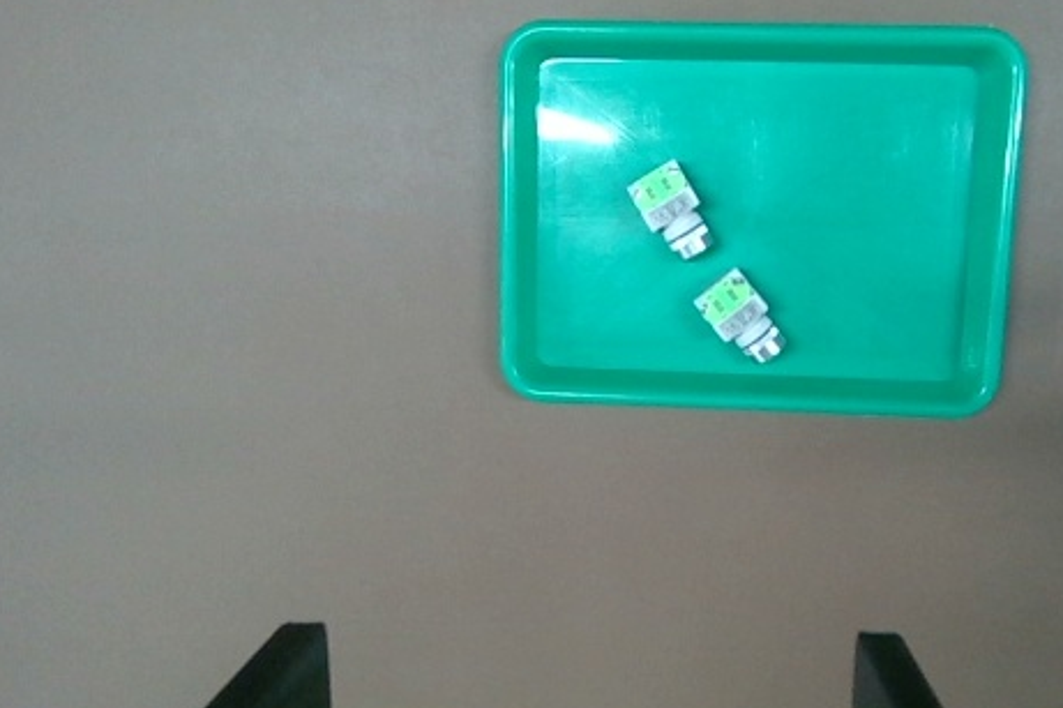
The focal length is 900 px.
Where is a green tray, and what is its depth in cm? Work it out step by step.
Position in the image: (849, 153)
Endpoints: (500, 211), (1012, 223)
Size in pixels = √((1012 - 500)² + (223 - 211)²) = 512 px
Real size ≈ 33.7 cm
Depth = focal length × real size / size in pixels = 900 × 33.7 / 512 = 59.2 cm
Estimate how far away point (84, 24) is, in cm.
61.6
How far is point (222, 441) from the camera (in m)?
0.665
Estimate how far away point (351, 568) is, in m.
0.677
